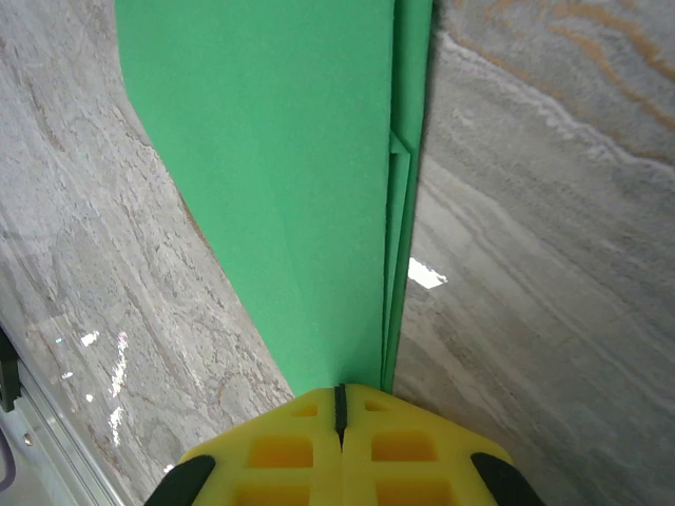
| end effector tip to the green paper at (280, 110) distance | 6.6 centimetres |
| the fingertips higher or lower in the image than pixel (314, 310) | lower |
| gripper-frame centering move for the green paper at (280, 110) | left 1.2 centimetres; up 6.3 centimetres |
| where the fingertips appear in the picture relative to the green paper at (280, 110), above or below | below |
